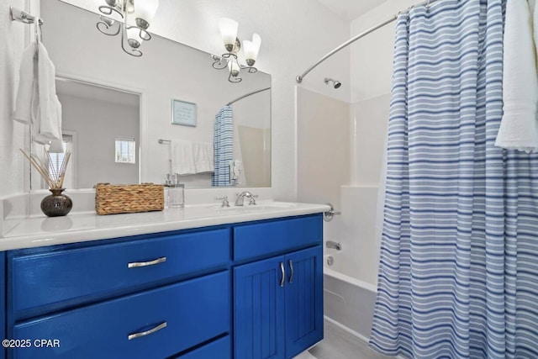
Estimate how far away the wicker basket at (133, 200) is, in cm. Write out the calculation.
Endpoints: (94, 199), (164, 199)
True size ≈ 31.7 cm
Apparent size = 164 − 94 = 70 px
Focal length ≈ 250 px
Distance from the camera = focal length × true size / apparent size = 250 × 31.7 / 70 = 113.2 cm
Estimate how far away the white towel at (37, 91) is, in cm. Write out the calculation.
Endpoints: (38, 40), (38, 143)
True size ≈ 37.0 cm
Apparent size = 143 − 40 = 103 px
Distance from the camera = focal length × true size / apparent size = 250 × 37.0 / 103 = 89.8 cm
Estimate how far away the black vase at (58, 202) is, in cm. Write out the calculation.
Endpoints: (40, 203), (72, 203)
True size ≈ 13.1 cm
Apparent size = 72 − 40 = 32 px
Distance from the camera = focal length × true size / apparent size = 250 × 13.1 / 32 = 102.3 cm
